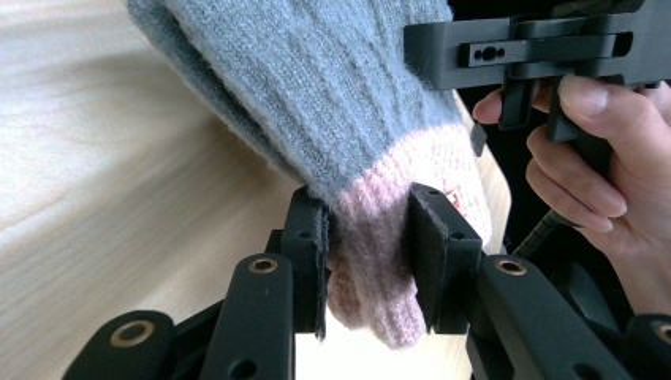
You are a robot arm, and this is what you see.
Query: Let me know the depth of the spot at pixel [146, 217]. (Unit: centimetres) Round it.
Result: About 13 cm.
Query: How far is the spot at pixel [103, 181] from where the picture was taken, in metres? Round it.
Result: I'd estimate 0.12 m.
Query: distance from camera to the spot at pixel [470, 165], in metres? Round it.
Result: Depth: 0.13 m.
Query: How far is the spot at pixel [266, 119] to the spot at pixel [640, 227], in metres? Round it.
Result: About 0.20 m, straight-line.
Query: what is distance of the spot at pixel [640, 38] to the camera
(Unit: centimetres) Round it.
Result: 12 cm, roughly.
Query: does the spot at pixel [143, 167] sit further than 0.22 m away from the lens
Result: no
